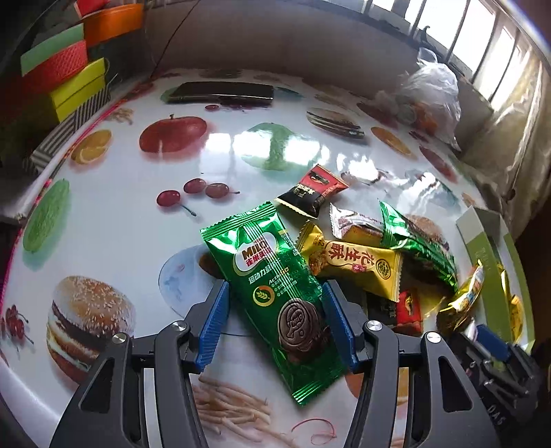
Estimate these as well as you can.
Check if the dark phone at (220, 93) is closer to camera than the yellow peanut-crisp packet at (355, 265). no
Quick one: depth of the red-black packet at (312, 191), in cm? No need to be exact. approximately 17 centimetres
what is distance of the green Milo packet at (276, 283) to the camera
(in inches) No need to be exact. approximately 5 inches
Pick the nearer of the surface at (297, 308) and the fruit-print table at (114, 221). the surface at (297, 308)
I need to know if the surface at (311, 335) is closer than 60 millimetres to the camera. no
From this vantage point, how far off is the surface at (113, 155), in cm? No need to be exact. approximately 17 centimetres
